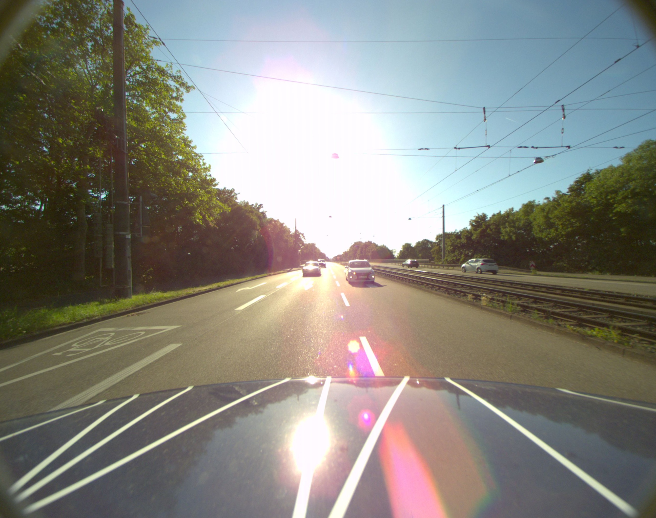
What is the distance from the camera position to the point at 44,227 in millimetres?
10826

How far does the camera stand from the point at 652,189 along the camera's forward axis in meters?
17.9

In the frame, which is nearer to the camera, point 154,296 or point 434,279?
point 154,296

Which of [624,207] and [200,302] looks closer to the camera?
[200,302]

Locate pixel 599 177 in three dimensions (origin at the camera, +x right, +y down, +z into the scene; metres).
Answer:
(24.51, -7.58, 20.89)

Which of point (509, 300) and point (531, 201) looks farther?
point (531, 201)

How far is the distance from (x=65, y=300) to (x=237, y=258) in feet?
53.7

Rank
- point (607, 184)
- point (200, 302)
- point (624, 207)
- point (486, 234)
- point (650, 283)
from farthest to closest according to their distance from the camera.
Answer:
point (486, 234), point (607, 184), point (624, 207), point (650, 283), point (200, 302)

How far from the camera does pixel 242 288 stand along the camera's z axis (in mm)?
14358

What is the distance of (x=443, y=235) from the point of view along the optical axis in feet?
149

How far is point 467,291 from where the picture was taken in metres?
10.9

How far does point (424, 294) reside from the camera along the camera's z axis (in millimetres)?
10013

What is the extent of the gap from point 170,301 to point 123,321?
271cm

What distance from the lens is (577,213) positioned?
71.5ft

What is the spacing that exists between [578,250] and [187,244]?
36.3 meters

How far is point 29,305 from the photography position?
927 centimetres

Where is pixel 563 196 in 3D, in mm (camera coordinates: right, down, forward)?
(28813, -7972, 28365)

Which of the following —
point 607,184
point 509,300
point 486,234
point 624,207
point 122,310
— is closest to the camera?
point 122,310

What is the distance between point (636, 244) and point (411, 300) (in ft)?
95.5

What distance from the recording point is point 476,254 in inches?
1403

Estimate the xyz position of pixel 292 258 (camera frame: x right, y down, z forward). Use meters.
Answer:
(-8.38, -0.63, 52.06)

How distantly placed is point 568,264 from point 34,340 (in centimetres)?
3570

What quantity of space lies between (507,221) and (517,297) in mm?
32122
